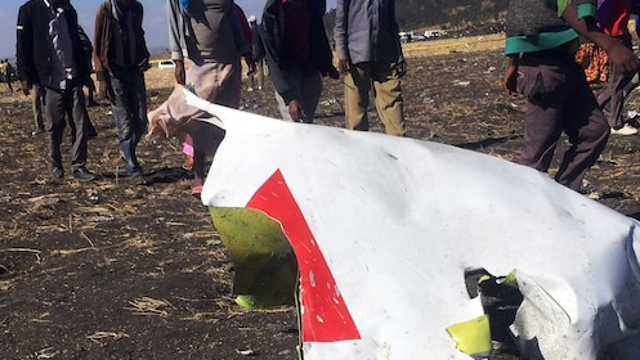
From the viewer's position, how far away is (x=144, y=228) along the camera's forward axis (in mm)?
5275

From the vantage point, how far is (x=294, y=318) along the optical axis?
3440 mm

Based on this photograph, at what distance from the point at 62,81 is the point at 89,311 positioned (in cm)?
325

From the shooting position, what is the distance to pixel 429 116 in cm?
967

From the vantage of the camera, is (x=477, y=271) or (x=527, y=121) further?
(x=527, y=121)

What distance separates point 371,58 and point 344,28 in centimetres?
34

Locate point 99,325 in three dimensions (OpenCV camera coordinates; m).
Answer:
(-1.02, 0.68, 3.53)

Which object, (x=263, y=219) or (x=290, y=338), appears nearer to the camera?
(x=263, y=219)

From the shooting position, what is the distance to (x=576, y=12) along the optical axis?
3.40 meters

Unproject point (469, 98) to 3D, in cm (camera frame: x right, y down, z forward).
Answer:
(209, -115, 1095)

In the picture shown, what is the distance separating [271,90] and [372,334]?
14.3 meters

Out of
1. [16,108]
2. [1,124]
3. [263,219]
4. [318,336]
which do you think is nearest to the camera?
[318,336]

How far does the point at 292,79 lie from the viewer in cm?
567

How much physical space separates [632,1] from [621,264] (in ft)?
18.7

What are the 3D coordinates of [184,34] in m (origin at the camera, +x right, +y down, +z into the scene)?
(-0.98, -1.06, 5.59)

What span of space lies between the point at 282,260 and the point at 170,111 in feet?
6.15

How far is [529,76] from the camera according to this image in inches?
144

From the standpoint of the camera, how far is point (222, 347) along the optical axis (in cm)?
317

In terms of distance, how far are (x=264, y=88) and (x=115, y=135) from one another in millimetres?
6296

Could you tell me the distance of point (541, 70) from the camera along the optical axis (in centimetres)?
362

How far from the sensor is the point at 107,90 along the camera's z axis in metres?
6.69

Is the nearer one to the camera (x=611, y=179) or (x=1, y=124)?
(x=611, y=179)

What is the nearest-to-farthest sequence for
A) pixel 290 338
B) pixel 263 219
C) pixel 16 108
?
pixel 263 219
pixel 290 338
pixel 16 108
